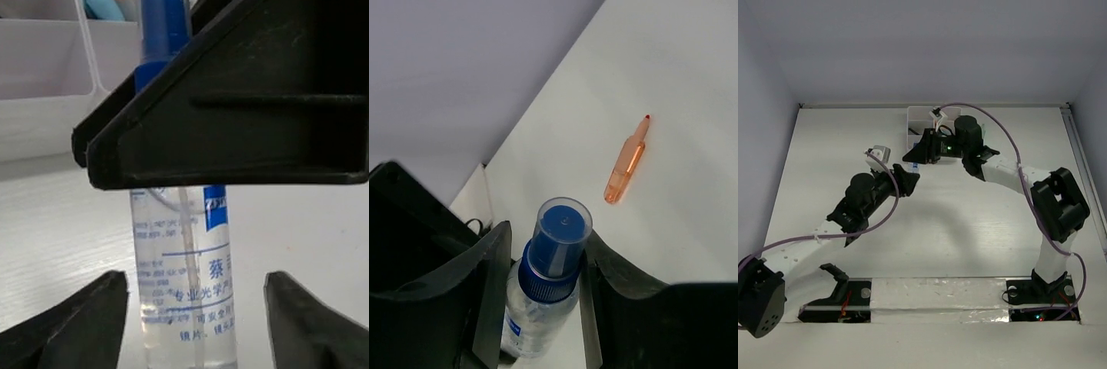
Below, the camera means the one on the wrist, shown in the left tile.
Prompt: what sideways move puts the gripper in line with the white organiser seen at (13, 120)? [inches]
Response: 4.9 inches to the left

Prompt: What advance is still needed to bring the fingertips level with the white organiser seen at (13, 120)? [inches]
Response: 6.3 inches

